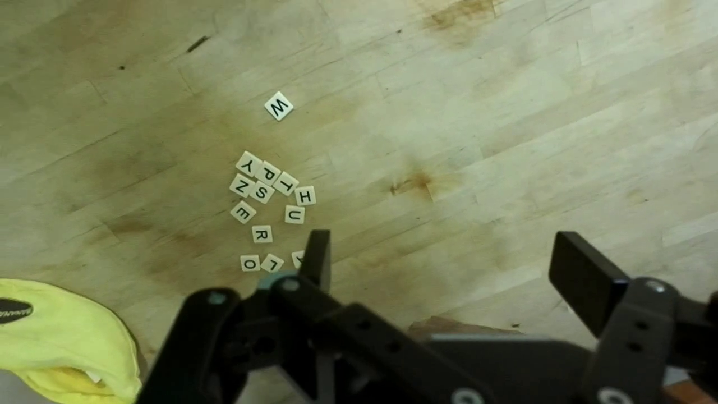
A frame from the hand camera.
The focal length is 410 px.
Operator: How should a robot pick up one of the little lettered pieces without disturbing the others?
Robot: Pinch its edges gently from above
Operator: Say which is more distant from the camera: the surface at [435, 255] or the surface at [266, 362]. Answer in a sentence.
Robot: Between the surface at [435, 255] and the surface at [266, 362], the one lying at greater depth is the surface at [435, 255].
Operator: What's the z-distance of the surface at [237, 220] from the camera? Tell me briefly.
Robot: The surface at [237, 220] is at a depth of 0.410 metres.
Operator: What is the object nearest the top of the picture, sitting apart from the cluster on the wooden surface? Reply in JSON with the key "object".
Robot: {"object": "letter tile"}
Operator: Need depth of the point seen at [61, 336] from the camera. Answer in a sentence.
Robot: The point seen at [61, 336] appears at a camera distance of 0.418 metres.
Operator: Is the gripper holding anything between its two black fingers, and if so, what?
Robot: Nothing, the fingers are open
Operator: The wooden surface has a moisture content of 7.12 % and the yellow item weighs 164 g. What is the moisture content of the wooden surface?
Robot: 7.12 %
